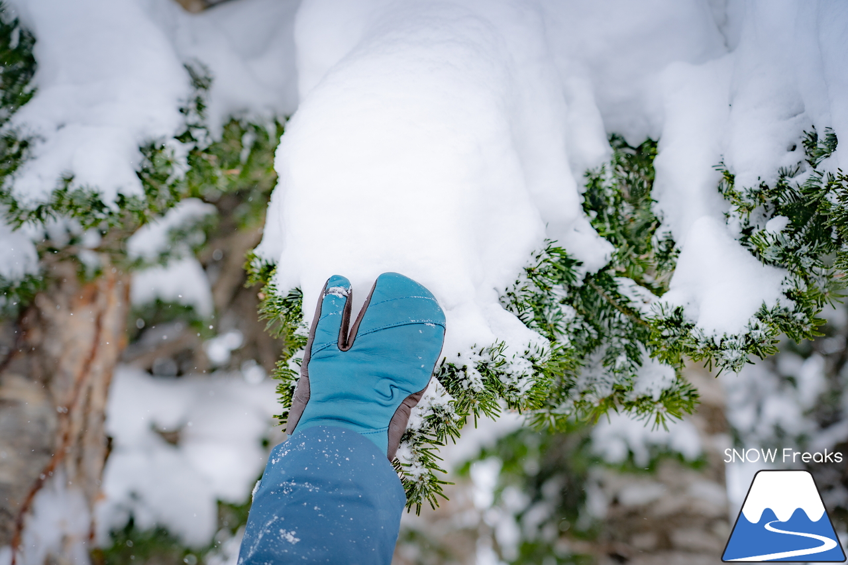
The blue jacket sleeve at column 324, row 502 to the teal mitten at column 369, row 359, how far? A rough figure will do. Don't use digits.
one hundred forty-two millimetres
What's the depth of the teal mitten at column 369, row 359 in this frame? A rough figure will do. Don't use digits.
four hundred seventy millimetres
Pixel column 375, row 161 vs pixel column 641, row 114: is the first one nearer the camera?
yes
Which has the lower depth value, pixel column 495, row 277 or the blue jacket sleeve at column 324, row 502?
the blue jacket sleeve at column 324, row 502
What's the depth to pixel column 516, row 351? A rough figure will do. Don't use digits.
four hundred fifty-six millimetres
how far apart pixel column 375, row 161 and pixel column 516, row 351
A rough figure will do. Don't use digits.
two hundred forty-six millimetres
